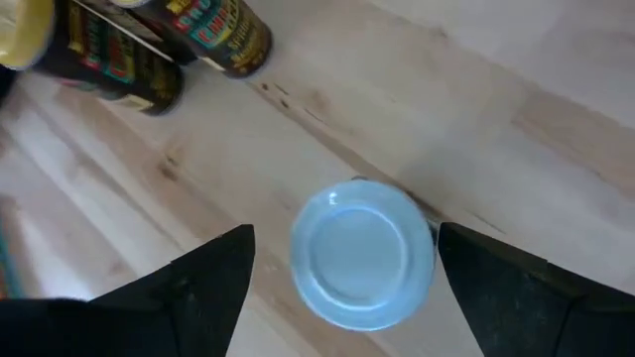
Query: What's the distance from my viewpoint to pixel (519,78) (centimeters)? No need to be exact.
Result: 18 cm
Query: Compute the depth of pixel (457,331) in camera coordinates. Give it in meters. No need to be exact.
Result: 0.18 m
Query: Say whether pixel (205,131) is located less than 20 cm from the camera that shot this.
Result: No
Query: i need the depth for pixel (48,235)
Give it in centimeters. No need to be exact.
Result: 29 cm
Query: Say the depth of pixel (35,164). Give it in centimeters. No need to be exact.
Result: 31 cm
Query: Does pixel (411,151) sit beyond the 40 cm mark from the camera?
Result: No
